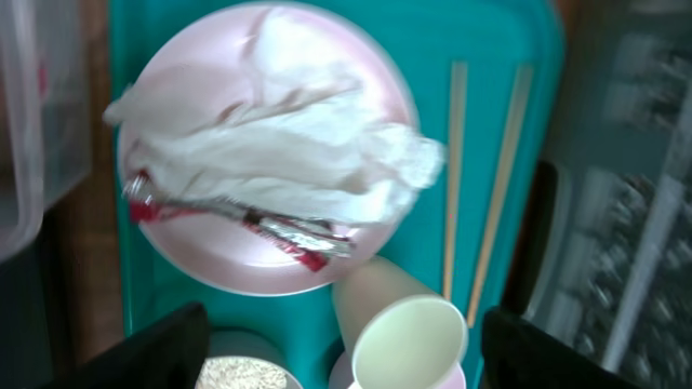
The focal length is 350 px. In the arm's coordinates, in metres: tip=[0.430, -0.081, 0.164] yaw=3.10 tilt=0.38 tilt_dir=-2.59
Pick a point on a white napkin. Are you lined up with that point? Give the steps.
White napkin: pixel (301, 155)
Where the gripper would land: (280, 205)
Error right in the image ≈ 0.019 m
Error up in the image ≈ 0.025 m
Image right, in the arm's axes = (cos(yaw), sin(yaw)) = (cos(3.10), sin(3.10)) = (-0.999, 0.042)
Image up, in the arm's axes = (-sin(yaw), cos(yaw)) = (-0.042, -0.999)
Move = error right × image right + error up × image up = 0.019 × (-0.999, 0.042) + 0.025 × (-0.042, -0.999) = (-0.020, -0.024) m
Target = tip + move = (0.430, -0.081) + (-0.020, -0.024) = (0.410, -0.105) m
Distance to move = √((-0.020)² + (-0.024)²) = 0.031 m
Lined up (within 0.02 m)? 0.031 ≥ 0.02, so no
